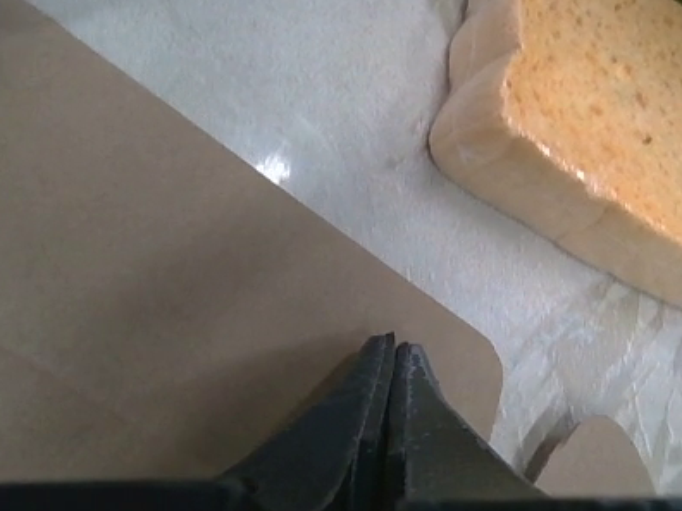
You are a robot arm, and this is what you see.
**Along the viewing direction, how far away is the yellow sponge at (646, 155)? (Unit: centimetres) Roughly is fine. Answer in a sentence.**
The yellow sponge at (646, 155) sits 16 centimetres from the camera.

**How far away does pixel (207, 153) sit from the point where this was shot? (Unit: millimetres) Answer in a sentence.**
The camera is separated from pixel (207, 153) by 150 millimetres.

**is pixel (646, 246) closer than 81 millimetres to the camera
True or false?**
False.

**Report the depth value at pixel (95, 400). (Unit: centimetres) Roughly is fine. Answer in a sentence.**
Pixel (95, 400) lies at roughly 13 centimetres from the camera.

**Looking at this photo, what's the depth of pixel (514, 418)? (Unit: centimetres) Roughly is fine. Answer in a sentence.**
In camera coordinates, pixel (514, 418) has a depth of 16 centimetres.

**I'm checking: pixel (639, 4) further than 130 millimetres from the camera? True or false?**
True.

